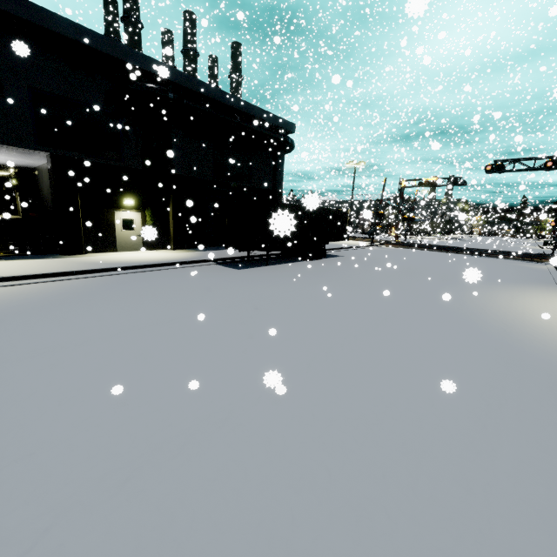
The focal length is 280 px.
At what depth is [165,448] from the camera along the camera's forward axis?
326 cm

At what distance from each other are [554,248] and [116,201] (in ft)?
141

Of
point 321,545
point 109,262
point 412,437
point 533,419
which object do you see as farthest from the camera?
point 109,262

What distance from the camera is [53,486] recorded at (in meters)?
2.75

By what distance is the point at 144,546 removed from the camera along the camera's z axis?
90.3 inches

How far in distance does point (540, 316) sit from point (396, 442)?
9096 millimetres

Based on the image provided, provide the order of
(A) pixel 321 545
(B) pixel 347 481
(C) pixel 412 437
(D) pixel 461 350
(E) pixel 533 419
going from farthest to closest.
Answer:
(D) pixel 461 350 → (E) pixel 533 419 → (C) pixel 412 437 → (B) pixel 347 481 → (A) pixel 321 545

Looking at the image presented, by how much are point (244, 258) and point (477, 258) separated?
2195 centimetres

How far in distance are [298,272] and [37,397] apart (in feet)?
38.1

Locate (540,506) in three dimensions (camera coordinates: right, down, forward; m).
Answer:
(2.62, 2.28, 2.79)

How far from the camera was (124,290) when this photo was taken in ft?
31.8

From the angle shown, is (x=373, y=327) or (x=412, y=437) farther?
(x=373, y=327)

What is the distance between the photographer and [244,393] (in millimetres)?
4344

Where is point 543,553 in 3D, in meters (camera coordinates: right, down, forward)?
(2.28, 2.36, 2.39)

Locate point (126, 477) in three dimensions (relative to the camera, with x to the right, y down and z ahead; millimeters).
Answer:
(-1572, 2059, 2883)

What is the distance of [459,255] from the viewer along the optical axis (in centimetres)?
2803

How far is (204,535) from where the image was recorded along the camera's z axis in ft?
7.84

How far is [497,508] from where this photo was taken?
275 cm

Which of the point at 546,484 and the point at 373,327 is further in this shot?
the point at 373,327

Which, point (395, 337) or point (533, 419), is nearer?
point (533, 419)

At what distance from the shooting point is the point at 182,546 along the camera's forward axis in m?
2.31

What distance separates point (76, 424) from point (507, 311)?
1209 cm

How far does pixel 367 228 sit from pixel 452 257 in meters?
46.9
